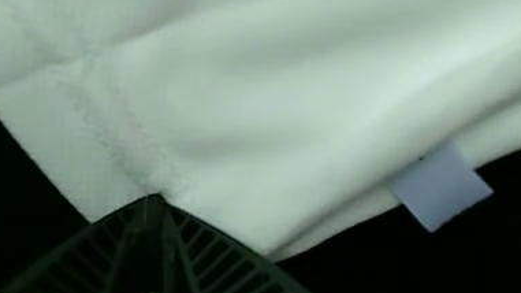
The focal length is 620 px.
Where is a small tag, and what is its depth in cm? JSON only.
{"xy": [439, 185], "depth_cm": 15.1}
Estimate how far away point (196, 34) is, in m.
0.14
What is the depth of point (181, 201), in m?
0.15
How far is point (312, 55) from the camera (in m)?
0.14
